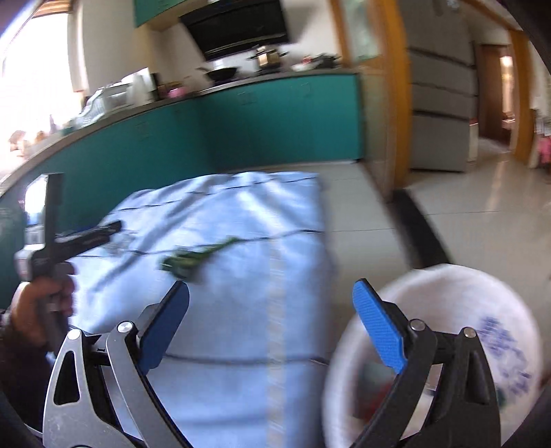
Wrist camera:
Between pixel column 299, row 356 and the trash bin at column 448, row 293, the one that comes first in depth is pixel column 299, row 356.
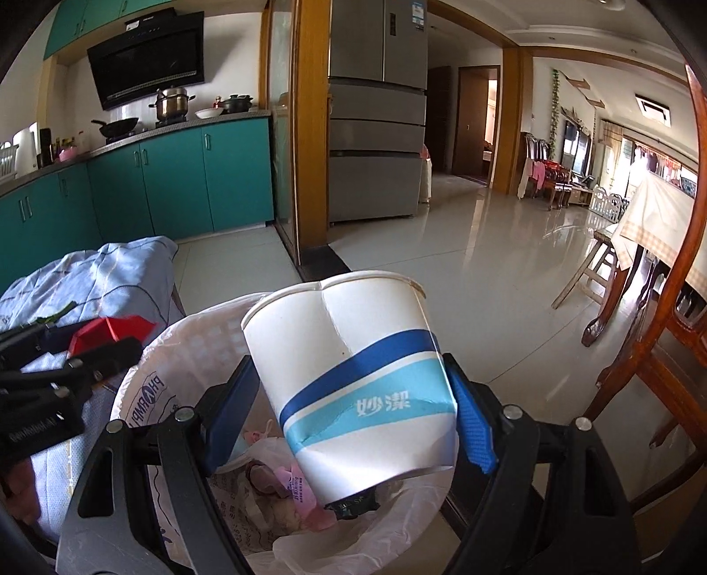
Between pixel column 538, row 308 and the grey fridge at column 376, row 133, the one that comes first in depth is pixel column 538, row 308.
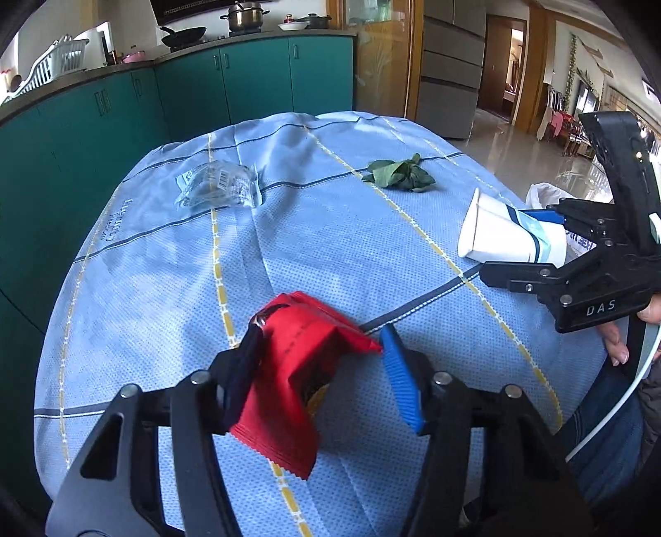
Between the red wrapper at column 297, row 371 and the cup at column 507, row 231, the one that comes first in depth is the red wrapper.
